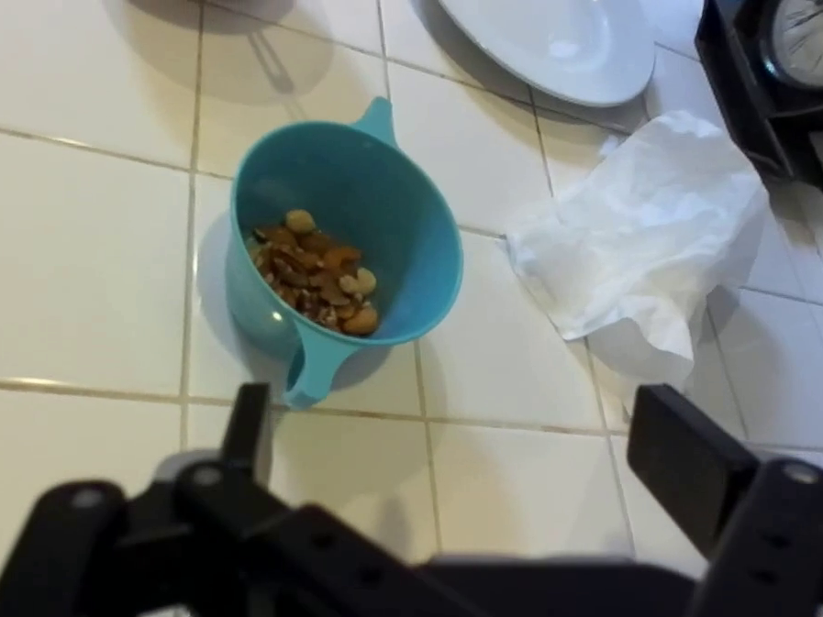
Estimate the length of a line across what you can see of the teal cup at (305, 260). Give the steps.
True size ≈ 10.1 cm
Edge pixels: (226, 307), (435, 185)
Apparent size = √((435 - 226)² + (307 - 185)²) = 242 px
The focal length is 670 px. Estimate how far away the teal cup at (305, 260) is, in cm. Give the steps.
Distance = focal length · true size / apparent size = 670 · 10.1 / 242 = 28.0 cm
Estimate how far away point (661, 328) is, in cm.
34.6
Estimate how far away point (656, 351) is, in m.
0.345
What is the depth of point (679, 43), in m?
0.572
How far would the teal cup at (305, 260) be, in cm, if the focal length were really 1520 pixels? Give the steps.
Distance = focal length · true size / apparent size = 1520 · 10.1 / 242 = 63.4 cm
